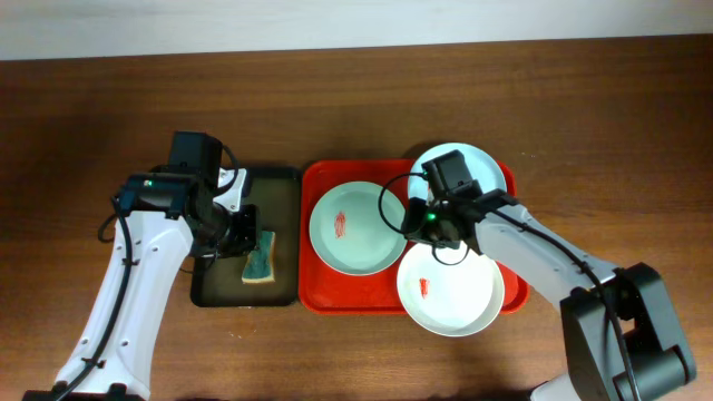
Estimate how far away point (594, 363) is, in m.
0.443
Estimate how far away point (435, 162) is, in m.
0.718
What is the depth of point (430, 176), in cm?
73.2
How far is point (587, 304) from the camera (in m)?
0.448
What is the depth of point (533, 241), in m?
0.554
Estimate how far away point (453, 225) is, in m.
0.654
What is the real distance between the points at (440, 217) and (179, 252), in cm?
39.0
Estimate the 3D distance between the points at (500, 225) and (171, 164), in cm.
39.2
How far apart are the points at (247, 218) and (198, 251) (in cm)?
8.1
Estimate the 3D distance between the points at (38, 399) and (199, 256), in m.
0.315
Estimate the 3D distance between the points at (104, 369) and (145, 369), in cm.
3.8
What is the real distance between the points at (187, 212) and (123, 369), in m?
0.167
